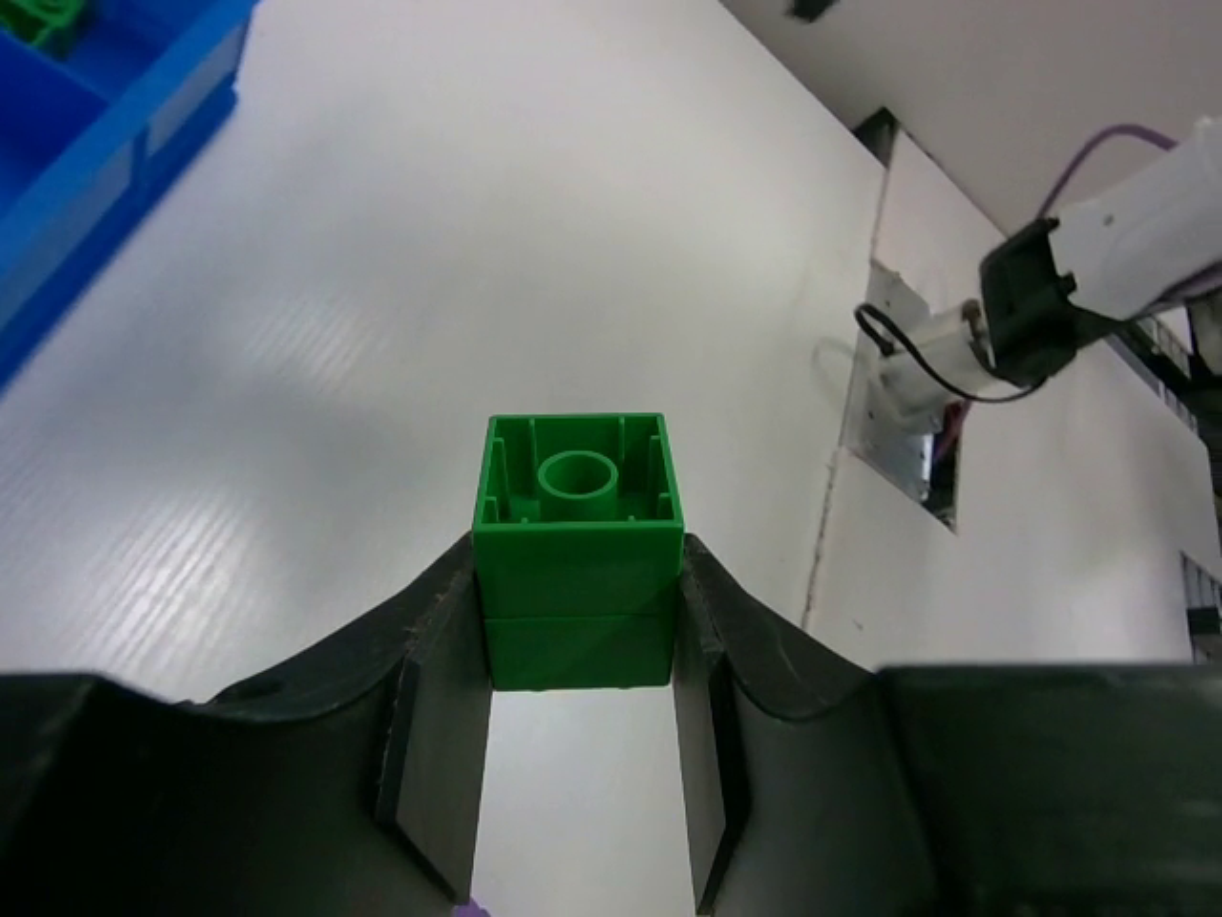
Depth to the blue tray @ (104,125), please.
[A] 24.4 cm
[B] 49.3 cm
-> A
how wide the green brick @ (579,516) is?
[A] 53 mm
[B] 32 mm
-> B
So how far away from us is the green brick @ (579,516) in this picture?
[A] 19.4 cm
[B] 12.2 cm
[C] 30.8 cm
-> B
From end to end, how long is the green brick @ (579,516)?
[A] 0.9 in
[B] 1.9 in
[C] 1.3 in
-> B
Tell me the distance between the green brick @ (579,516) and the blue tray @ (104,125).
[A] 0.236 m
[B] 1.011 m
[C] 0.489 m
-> A
